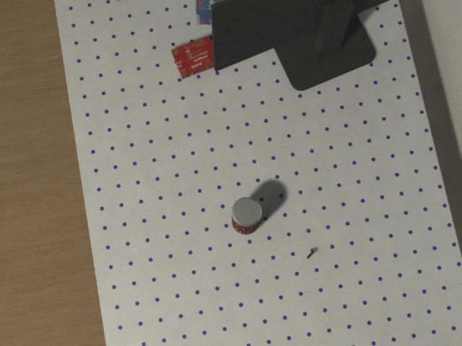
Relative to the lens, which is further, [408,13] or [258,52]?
[408,13]

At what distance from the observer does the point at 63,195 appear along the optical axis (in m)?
2.590

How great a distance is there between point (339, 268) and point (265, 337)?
0.231m

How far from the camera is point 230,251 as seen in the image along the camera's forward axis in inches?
76.26

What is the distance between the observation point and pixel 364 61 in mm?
2026

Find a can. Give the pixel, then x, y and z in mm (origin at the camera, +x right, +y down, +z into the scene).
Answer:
(246,215), at (34, 93, 1831)

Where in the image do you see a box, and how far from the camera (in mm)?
[194,57], 2013 mm

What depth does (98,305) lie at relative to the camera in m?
2.518

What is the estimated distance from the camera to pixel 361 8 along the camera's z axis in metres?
1.887

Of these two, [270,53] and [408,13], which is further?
[408,13]

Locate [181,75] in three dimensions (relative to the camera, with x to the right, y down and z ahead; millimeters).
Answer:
(-117, -231, 2004)

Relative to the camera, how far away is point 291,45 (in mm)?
2035

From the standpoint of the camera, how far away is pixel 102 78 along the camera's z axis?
2.028 meters

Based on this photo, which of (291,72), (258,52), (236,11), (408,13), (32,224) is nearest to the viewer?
(236,11)

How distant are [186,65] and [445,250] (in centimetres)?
74.0

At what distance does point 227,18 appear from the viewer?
5.307 feet

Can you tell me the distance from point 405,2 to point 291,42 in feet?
1.594

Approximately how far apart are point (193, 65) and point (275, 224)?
16.65 inches

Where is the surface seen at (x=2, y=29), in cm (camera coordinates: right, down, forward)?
(-73.0, -46.0, 270.8)
